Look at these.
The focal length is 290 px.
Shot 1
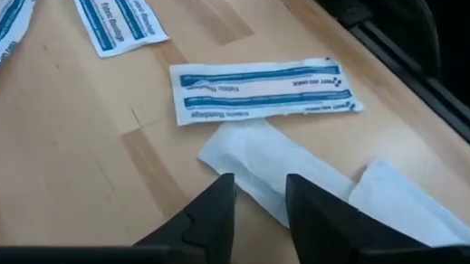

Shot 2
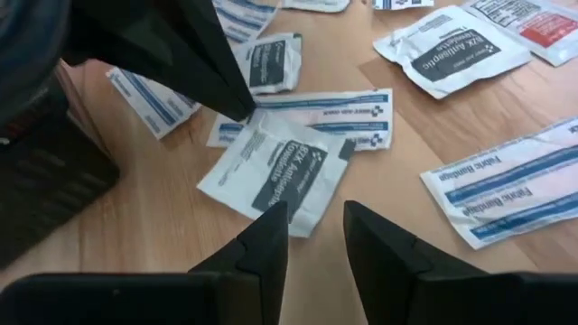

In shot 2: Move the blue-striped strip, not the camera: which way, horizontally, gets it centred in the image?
Left.
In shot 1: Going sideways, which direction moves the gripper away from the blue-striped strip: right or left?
Right.
